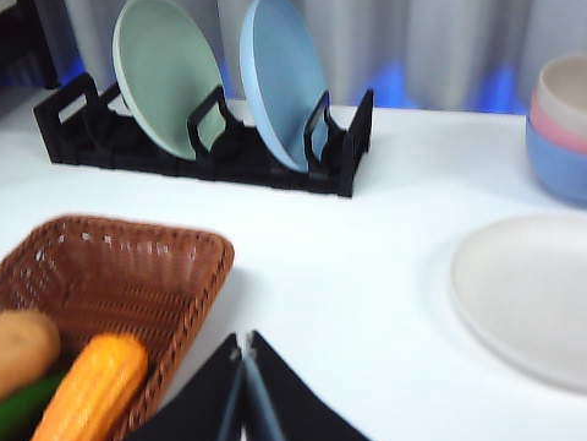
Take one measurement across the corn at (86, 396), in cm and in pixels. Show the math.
Physical span ~ 4.7 cm
Opposite edges: (61, 380), (119, 417)
Span in pixels = sqrt((119 - 61)**2 + (417 - 380)**2) = 69 px
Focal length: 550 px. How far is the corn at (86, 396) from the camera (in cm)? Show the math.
Distance = focal length * physical span / span in pixels = 550 * 4.7 / 69 = 37.5 cm
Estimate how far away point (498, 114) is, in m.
0.759
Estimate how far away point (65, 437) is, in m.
0.338
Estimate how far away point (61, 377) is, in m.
0.412
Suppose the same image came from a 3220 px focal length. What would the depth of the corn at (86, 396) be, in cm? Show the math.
Distance = focal length * physical span / span in pixels = 3220 * 4.7 / 69 = 219.3 cm
